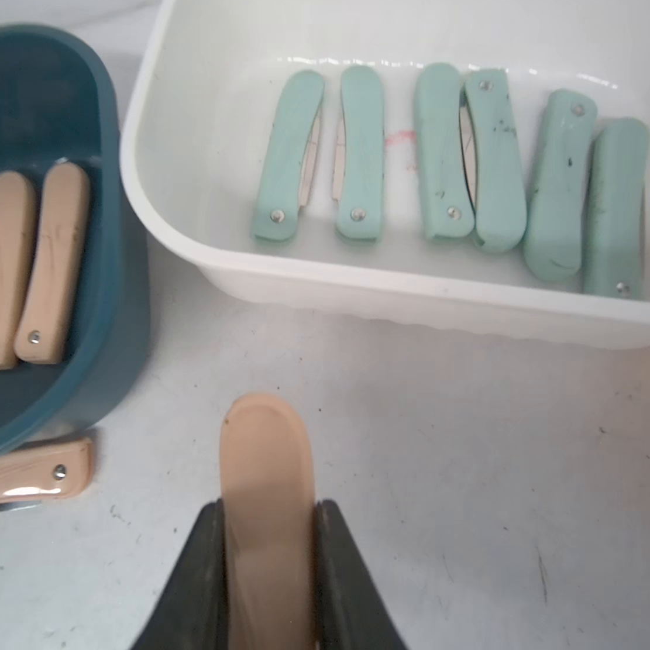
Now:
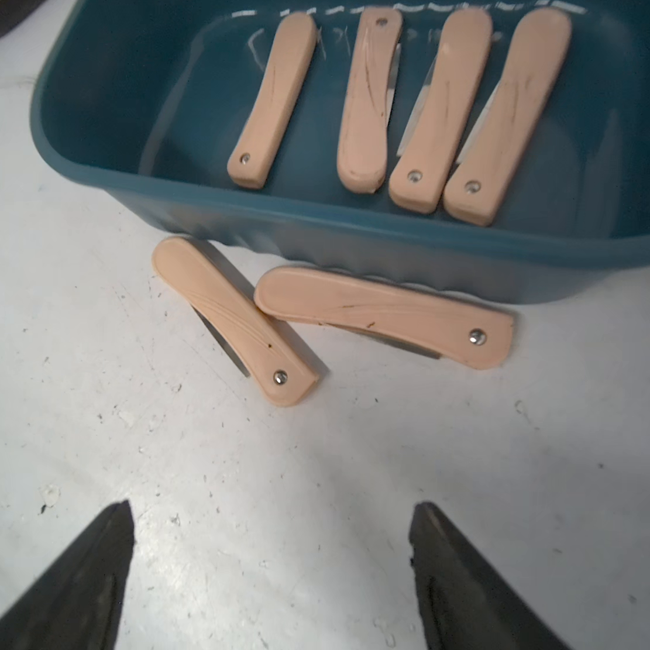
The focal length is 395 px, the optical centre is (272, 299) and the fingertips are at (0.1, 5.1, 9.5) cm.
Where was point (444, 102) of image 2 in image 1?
out of view
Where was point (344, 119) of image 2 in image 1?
out of view
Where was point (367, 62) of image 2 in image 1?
out of view
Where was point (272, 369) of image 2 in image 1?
out of view
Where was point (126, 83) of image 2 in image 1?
out of view
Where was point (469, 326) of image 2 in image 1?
[51, 466]
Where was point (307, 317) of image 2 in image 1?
out of view
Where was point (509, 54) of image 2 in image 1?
[42, 209]
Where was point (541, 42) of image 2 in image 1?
[63, 193]
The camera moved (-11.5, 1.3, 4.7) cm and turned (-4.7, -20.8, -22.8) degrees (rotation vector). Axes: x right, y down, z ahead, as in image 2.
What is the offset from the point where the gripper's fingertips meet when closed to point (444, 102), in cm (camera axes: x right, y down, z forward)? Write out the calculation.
Same point in image 1: out of view, so can't triangulate
Depth by eye ≈ 17.2 cm
Right of the camera ≈ 7.6 cm
Down from the camera ≈ -8.0 cm
Offset = (right, down, depth) − fingertips = (7.6, -8.0, 17.2) − (0.1, 5.1, 9.5) = (7.5, -13.1, 7.7) cm
Between the fingers? no
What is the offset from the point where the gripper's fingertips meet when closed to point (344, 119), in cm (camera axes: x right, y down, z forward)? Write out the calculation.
Same point in image 1: out of view, so can't triangulate
Depth by eye ≈ 18.4 cm
Right of the camera ≈ 3.4 cm
Down from the camera ≈ -7.9 cm
Offset = (right, down, depth) − fingertips = (3.4, -7.9, 18.4) − (0.1, 5.1, 9.5) = (3.3, -13.0, 8.9) cm
Between the fingers? no
